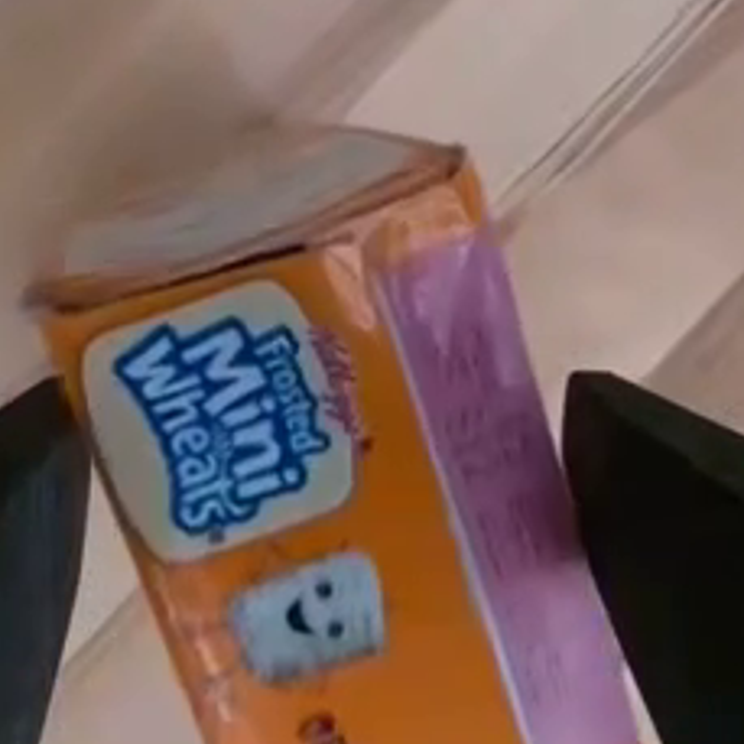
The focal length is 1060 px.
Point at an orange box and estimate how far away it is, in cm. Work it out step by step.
Pixel: (274, 310)
Edges: (141, 564), (551, 439)
Size in the image = sqrt((551 - 141)^2 + (564 - 439)^2) = 429 px
Real size: about 4.1 cm
Distance from the camera = focal length * real size / size in the image = 1060 * 4.1 / 429 = 10.1 cm
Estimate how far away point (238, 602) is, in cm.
9.8
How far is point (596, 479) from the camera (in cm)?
9.7
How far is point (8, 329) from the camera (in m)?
0.220
